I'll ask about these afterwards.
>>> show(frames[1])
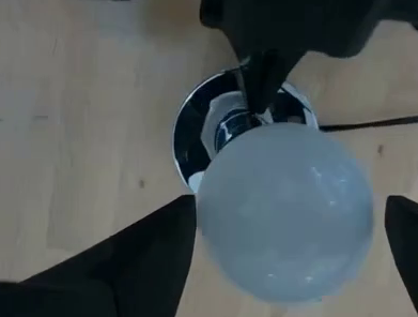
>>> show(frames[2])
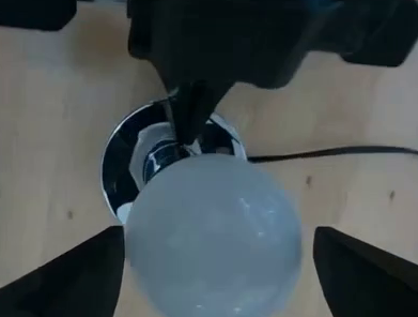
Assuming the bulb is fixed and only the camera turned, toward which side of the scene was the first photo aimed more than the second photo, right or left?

left

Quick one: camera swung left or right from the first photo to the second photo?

right

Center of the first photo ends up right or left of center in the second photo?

left

